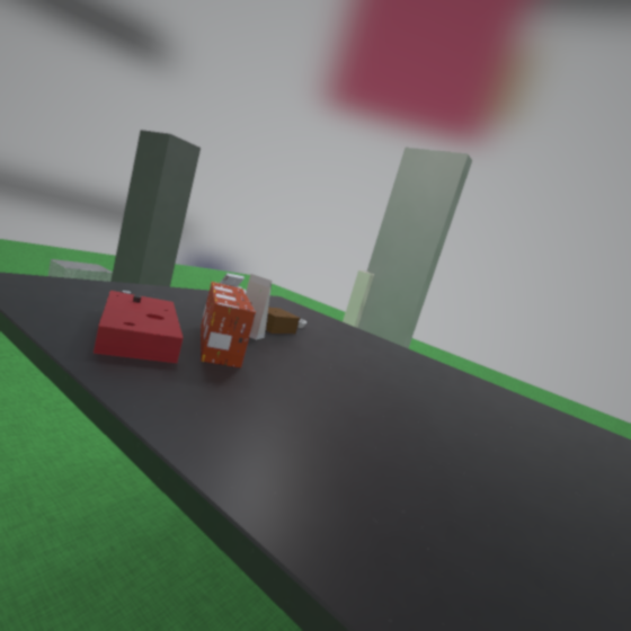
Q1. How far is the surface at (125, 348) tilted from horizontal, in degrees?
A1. 90

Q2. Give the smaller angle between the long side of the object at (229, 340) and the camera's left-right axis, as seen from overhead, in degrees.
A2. 73

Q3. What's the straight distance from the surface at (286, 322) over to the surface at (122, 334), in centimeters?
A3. 42.4

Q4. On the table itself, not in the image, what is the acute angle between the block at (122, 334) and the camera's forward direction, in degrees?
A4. 27

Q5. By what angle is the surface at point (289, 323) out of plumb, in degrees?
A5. 1

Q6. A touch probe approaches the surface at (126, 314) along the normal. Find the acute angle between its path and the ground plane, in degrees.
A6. 90

